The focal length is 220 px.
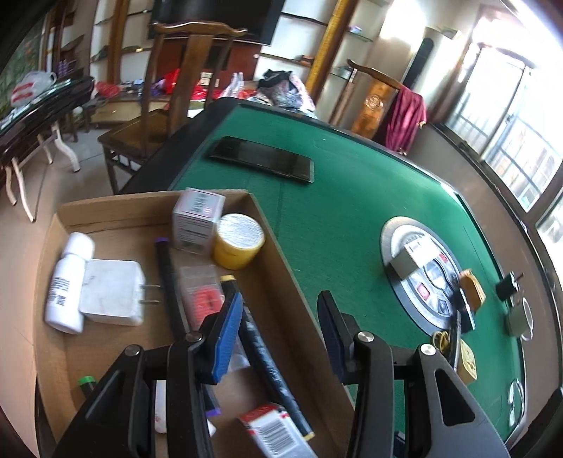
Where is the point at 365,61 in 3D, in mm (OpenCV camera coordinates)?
(747, -1538, 1308)

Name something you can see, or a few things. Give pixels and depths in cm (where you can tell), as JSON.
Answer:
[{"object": "dark side table", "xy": [38, 117]}, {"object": "small carton", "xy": [196, 218], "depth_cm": 15.7}, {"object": "red cloth", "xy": [404, 117], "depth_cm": 90.3}, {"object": "green felt table", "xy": [352, 196], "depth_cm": 33.5}, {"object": "wooden chair", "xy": [169, 105], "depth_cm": 62.8}, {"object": "white bottle", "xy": [66, 281]}]

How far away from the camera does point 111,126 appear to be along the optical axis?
144.5 centimetres

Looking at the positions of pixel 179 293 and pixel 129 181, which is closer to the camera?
pixel 179 293

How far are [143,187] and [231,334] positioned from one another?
0.222 m

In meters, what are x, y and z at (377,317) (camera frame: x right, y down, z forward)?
(0.107, 0.086, 0.207)

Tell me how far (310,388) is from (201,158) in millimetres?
315

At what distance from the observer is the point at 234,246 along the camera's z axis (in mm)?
169

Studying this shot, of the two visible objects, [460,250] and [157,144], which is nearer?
[460,250]

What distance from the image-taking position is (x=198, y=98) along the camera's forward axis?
4.677 feet

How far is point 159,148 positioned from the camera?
11.11 inches

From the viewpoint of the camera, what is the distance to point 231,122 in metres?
0.395

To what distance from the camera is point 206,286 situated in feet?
0.518

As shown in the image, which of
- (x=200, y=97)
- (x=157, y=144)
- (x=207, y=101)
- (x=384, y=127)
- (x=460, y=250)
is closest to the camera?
(x=460, y=250)

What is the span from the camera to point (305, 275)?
218 mm

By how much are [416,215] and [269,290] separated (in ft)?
1.153

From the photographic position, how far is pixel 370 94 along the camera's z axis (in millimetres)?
936

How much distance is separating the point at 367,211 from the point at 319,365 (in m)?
0.254
